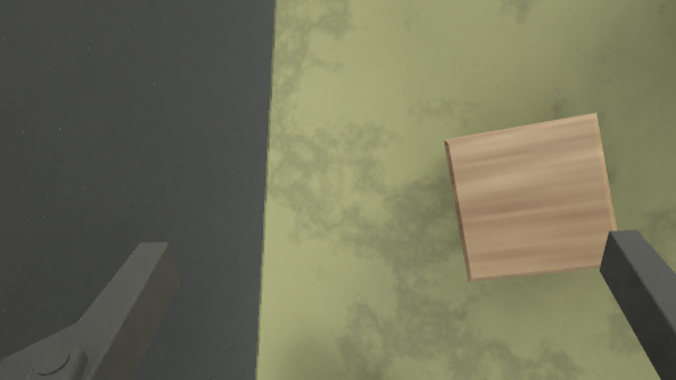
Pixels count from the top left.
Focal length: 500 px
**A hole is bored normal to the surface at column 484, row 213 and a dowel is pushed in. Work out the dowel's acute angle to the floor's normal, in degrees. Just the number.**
0

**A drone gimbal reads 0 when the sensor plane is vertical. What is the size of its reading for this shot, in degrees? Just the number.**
69

